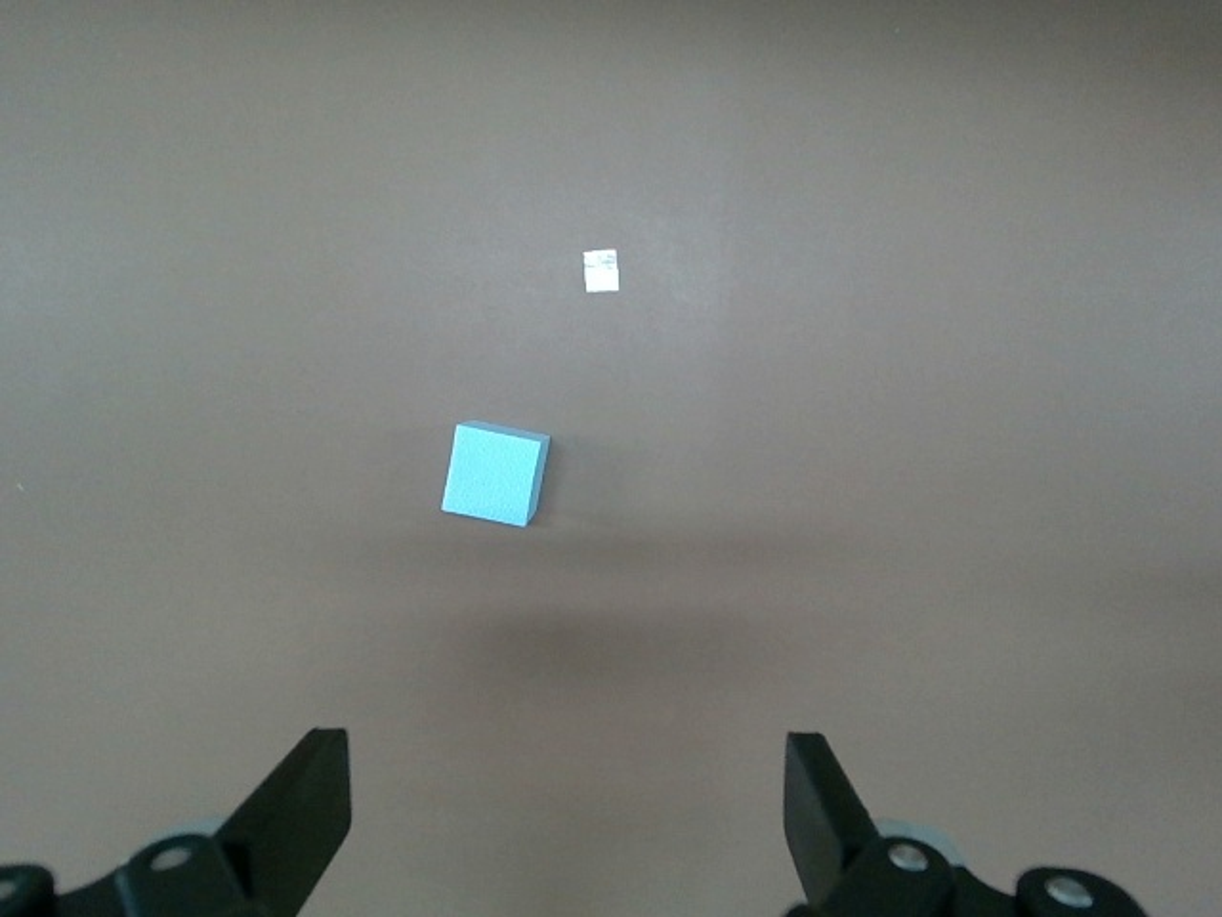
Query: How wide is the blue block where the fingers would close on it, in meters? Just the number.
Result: 0.066
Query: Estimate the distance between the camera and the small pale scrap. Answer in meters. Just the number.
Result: 0.550
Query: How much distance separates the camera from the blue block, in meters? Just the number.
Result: 0.511
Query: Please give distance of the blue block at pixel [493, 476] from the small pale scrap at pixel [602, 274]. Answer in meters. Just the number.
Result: 0.172
